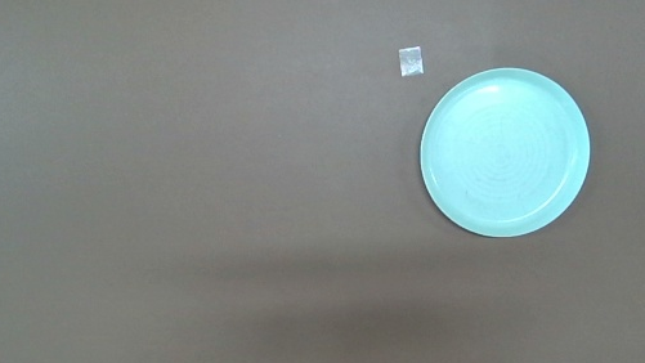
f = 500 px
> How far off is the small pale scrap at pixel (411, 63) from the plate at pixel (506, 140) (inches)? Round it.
5 inches
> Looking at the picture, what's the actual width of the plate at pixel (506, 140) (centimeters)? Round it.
19 centimeters
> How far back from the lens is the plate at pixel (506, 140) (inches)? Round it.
22 inches
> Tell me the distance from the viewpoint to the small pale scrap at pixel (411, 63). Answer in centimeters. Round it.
55 centimeters
